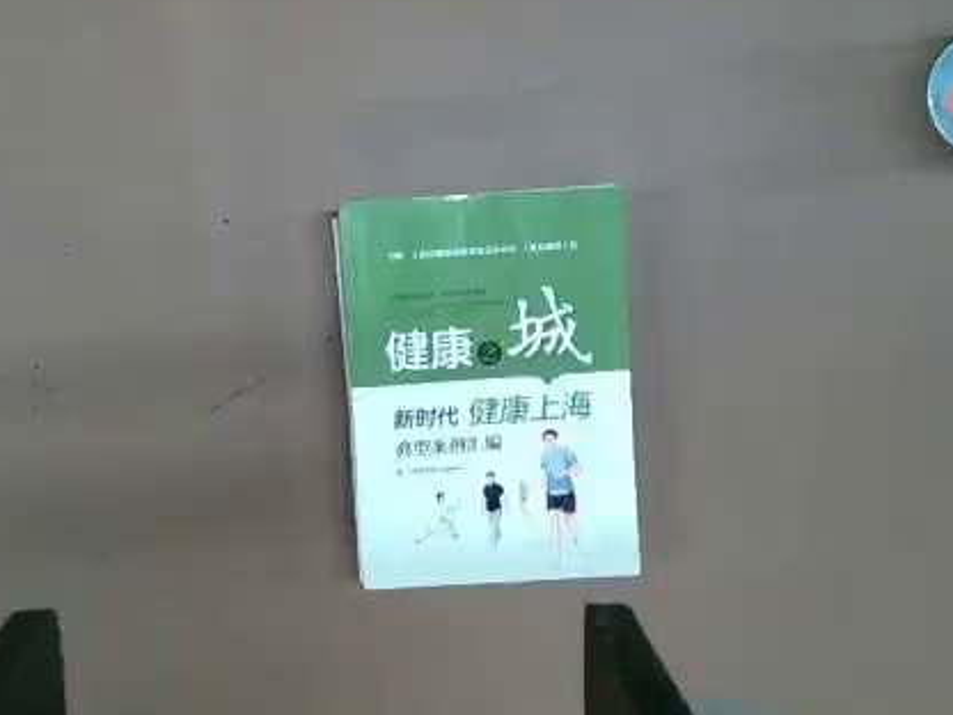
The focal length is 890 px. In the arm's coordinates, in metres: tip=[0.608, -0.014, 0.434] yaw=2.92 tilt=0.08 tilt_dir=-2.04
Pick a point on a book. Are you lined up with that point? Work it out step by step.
Book: at (484, 305)
Spot straight below the gripper: (354, 365)
Error right in the image: about 0.079 m
Error up in the image: about 0.036 m
Image right, in the arm's axes = (cos(yaw), sin(yaw)) = (cos(2.92), sin(2.92)) = (-0.976, 0.220)
Image up, in the arm's axes = (-sin(yaw), cos(yaw)) = (-0.220, -0.976)
Move = error right * image right + error up * image up = 0.079 * (-0.976, 0.220) + 0.036 * (-0.220, -0.976) = (-0.085, -0.018) m
Target = tip + move = (0.608, -0.014) + (-0.085, -0.018) = (0.523, -0.032) m
Distance to move = sqrt((-0.085)^2 + (-0.018)^2) = 0.087 m
Lined up (within 0.02 m)? 0.087 >= 0.02, so no
